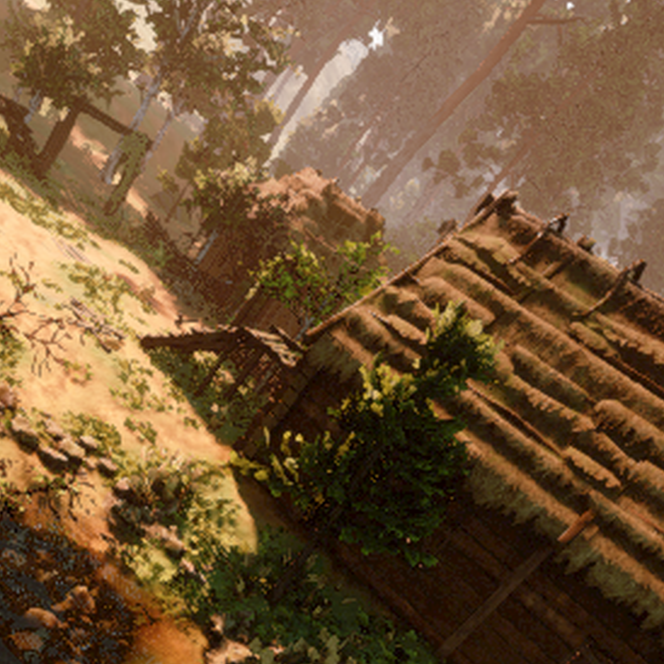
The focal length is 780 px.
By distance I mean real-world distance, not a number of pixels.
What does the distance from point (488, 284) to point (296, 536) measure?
683 cm

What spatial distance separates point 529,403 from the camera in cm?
1638

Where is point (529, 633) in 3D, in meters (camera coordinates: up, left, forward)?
(-5.69, -3.56, 14.85)

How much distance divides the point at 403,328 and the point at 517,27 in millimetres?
59336

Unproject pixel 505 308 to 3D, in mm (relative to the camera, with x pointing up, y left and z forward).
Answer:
(305, -3410, 17834)

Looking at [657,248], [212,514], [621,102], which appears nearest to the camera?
[212,514]

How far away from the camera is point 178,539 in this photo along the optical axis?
556 inches

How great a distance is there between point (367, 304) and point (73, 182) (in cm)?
2298

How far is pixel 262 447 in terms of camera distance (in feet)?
47.6

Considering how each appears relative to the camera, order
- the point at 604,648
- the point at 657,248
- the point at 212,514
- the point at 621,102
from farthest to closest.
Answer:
1. the point at 657,248
2. the point at 621,102
3. the point at 212,514
4. the point at 604,648

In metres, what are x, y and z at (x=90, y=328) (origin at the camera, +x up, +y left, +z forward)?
(0.08, 6.07, 18.92)

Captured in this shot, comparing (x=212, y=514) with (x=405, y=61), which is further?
(x=405, y=61)

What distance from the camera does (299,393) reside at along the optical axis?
55.7ft

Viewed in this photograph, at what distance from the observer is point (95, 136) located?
52.7 metres

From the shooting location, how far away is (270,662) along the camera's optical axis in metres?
11.7

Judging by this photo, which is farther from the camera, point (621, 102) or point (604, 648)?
point (621, 102)

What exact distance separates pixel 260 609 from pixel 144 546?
2452mm

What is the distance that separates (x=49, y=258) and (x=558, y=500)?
15491 millimetres

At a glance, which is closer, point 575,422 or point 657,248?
point 575,422

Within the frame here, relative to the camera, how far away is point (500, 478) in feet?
49.5

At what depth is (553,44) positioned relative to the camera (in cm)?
8691

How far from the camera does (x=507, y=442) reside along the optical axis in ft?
51.1

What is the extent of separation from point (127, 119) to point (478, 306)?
47.8 meters
